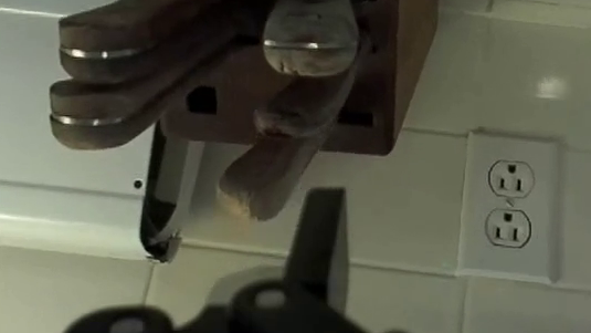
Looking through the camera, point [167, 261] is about 56cm away.
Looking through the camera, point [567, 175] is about 59cm away.
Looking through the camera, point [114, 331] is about 11cm away.
